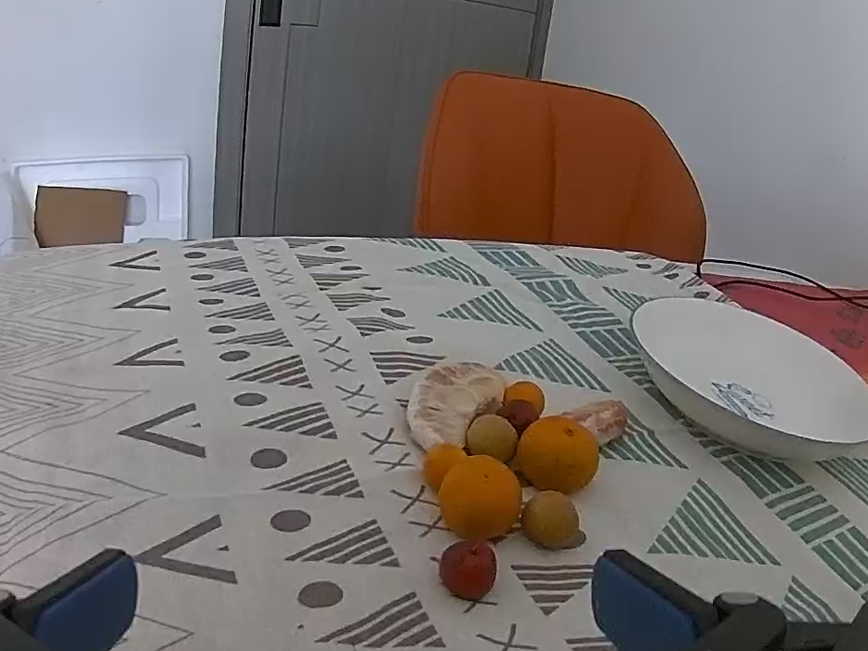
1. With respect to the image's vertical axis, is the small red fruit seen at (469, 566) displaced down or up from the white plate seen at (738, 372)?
Down
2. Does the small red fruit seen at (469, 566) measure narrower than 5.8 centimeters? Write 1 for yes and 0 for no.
1
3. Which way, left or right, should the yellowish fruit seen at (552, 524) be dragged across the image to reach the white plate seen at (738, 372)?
Right
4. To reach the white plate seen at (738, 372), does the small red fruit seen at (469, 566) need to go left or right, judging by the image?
Right
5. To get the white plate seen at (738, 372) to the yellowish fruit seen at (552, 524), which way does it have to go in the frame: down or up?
Down
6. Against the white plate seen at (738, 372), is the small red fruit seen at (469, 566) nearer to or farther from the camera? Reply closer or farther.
Closer
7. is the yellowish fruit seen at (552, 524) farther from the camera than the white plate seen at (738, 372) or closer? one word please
Closer
